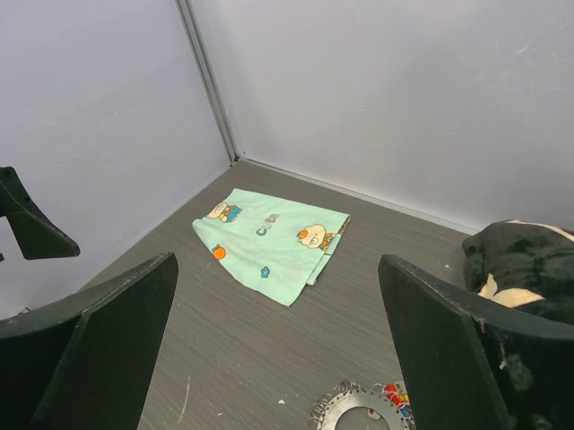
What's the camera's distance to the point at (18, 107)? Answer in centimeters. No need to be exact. Around 70 centimeters.
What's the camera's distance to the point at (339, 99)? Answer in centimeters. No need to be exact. 80 centimeters or so.
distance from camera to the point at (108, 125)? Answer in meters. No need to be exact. 0.85 meters from the camera.
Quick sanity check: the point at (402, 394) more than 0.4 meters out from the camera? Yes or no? yes
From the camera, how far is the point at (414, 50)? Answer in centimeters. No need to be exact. It's about 63 centimeters away.
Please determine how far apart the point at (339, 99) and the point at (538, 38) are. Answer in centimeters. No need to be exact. approx 38 centimeters
